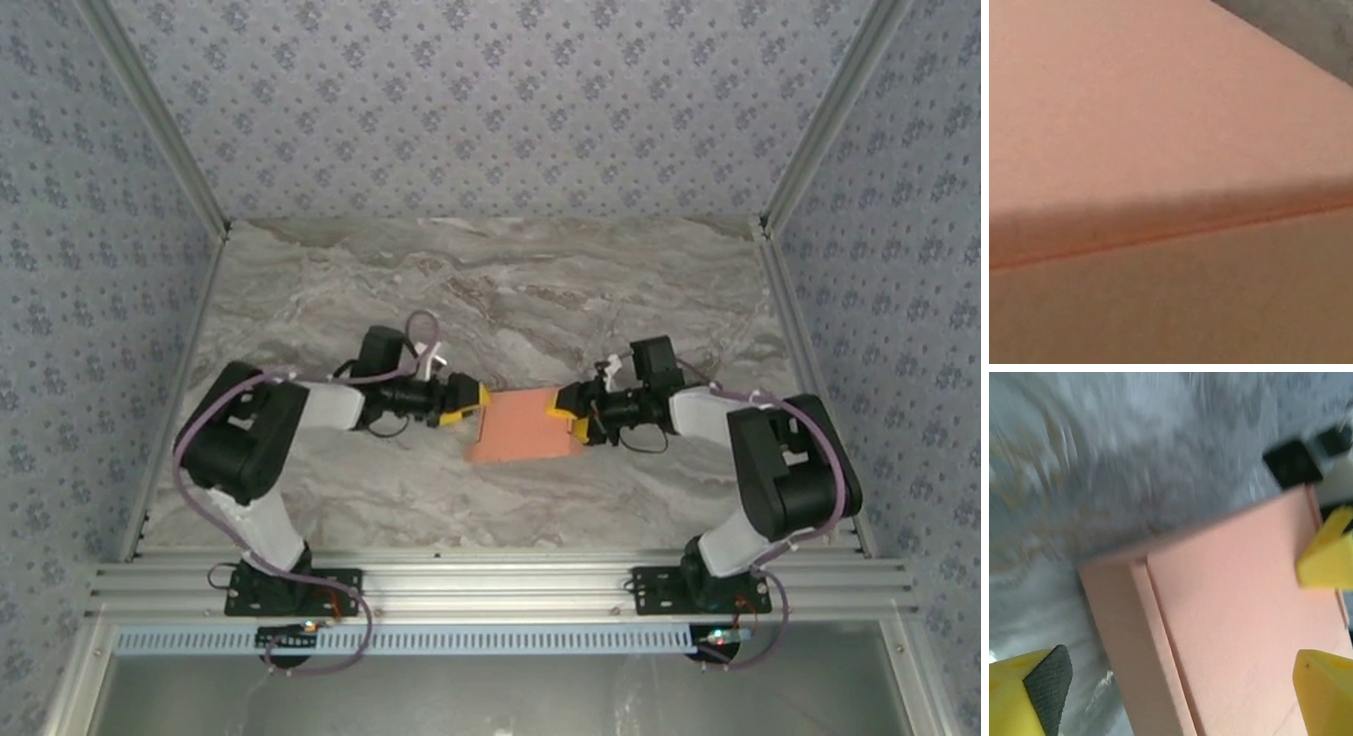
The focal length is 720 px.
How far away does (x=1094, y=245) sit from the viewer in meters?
0.047

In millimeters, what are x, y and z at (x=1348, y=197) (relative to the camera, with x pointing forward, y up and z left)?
(49, -1, -12)

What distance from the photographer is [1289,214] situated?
4.9cm

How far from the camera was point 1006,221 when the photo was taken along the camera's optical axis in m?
0.047

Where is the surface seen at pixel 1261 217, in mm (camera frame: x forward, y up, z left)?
(49, -2, -6)

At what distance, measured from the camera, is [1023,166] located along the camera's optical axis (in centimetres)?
5.4

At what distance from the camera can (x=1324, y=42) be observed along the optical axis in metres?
0.130

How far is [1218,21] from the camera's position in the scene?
90mm

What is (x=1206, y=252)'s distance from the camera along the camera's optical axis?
4.9 centimetres

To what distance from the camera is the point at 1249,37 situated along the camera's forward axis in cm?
8.2

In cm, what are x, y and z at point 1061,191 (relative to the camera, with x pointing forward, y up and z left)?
(4.9, -0.1, 0.8)

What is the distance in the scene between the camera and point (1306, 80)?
68mm
